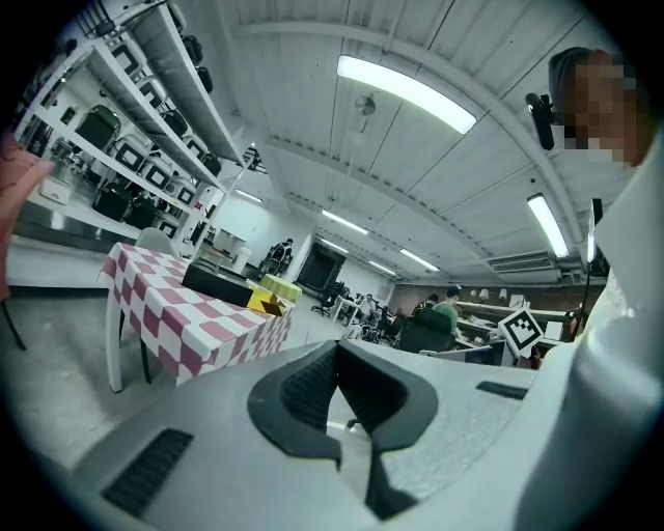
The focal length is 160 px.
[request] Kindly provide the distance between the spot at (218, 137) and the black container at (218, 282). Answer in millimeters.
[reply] 1845 millimeters
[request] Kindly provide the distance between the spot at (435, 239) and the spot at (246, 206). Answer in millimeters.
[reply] 5941 millimeters
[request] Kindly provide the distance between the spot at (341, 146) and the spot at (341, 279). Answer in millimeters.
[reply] 4084 millimeters
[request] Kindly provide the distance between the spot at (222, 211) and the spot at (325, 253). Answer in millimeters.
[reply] 4139 millimeters
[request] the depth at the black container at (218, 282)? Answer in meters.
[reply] 0.495 meters
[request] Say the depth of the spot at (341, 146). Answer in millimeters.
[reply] 2124 millimeters
